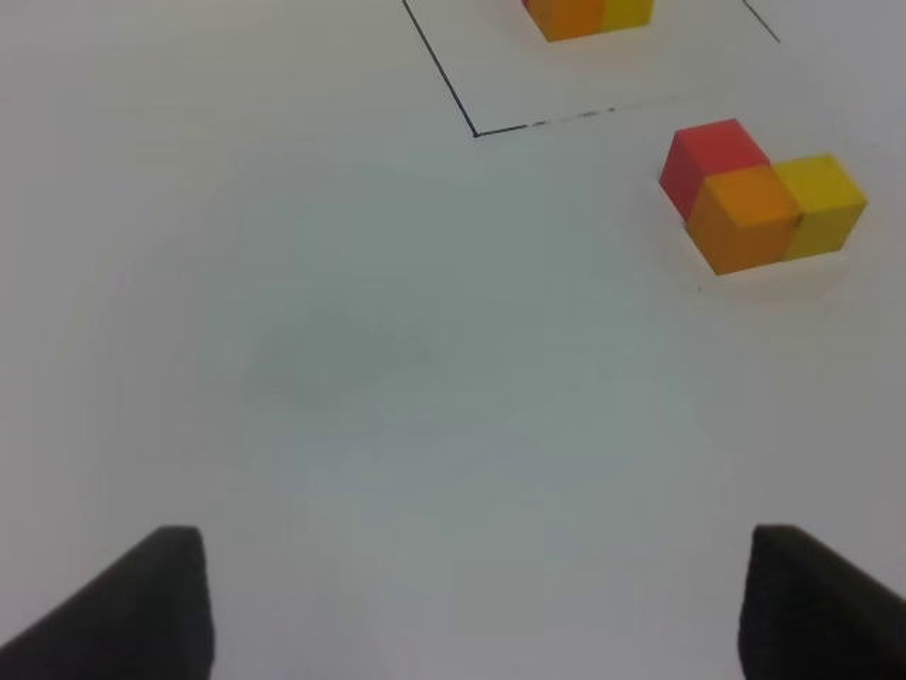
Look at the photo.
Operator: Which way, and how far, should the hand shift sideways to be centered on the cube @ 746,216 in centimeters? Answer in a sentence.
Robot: Relative to the jaws, the side-to-side position of the cube @ 746,216 is 14.6 cm to the right.
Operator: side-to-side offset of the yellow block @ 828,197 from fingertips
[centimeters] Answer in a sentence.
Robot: To line the gripper up with the yellow block @ 828,197, it needs to move 19.1 cm to the right.
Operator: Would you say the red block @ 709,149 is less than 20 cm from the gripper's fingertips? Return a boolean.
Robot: False
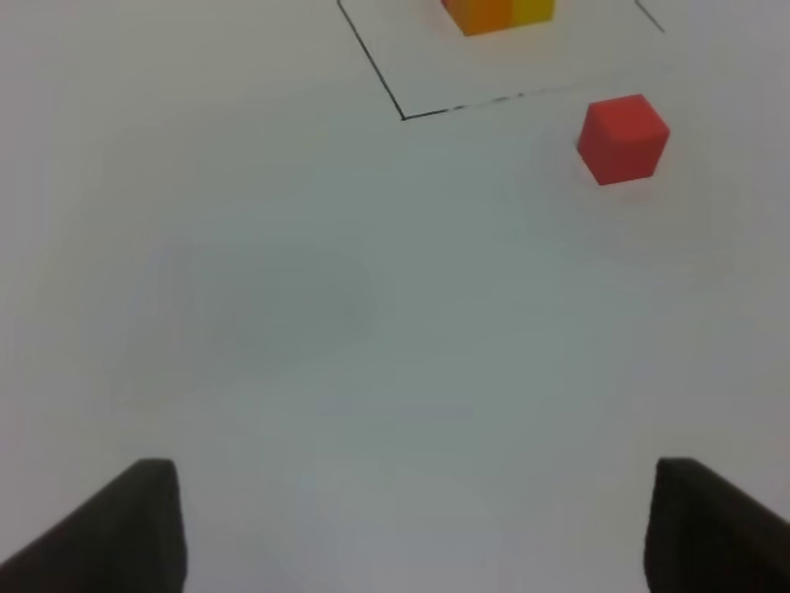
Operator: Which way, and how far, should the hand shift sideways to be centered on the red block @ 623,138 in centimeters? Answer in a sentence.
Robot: Relative to the jaws, the side-to-side position of the red block @ 623,138 is 13.8 cm to the right.
